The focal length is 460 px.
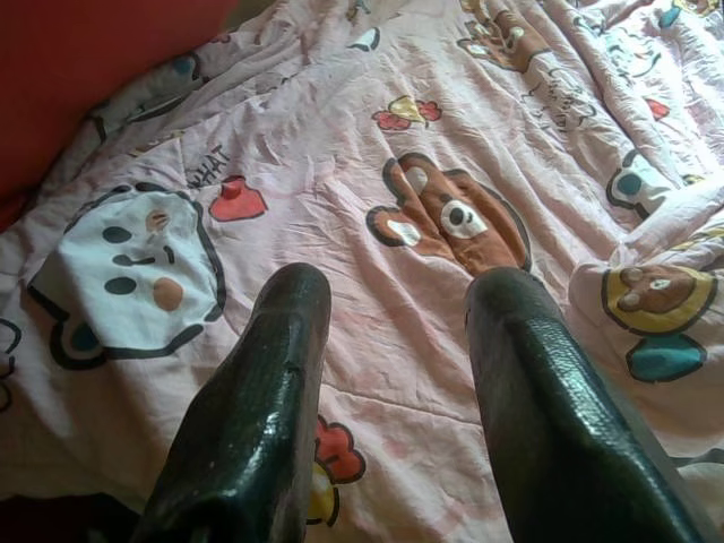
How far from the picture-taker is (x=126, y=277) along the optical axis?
1.321ft

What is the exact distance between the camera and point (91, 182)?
509 millimetres

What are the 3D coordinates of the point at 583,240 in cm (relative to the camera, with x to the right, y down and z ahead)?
(25.5, -3.6, 51.6)

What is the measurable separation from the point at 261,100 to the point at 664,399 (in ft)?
1.736

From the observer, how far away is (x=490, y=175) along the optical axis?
57.9 cm

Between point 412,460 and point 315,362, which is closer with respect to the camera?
point 315,362

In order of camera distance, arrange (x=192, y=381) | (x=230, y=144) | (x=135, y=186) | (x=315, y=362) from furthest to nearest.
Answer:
(x=230, y=144) > (x=135, y=186) > (x=192, y=381) > (x=315, y=362)

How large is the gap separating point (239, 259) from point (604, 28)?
927 millimetres

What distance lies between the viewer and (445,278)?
0.443 metres

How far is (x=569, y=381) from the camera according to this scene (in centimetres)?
6.0

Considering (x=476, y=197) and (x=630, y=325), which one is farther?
(x=476, y=197)

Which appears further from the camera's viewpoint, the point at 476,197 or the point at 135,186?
the point at 476,197

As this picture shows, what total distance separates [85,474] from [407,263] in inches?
13.25

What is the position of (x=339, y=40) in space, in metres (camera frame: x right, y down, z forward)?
(-0.033, -0.376, 0.734)

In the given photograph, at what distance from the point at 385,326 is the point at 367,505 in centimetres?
15.1

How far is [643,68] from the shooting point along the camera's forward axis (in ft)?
2.703

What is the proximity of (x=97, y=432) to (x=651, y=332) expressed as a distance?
0.430 meters

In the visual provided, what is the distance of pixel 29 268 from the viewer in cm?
42.6

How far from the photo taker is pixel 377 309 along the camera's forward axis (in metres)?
0.432

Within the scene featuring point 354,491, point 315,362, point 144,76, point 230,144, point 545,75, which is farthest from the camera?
point 545,75

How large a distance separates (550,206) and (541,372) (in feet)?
1.766

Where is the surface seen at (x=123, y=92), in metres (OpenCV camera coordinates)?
(-0.321, -0.244, 0.615)

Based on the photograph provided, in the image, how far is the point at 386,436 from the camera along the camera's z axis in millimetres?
354
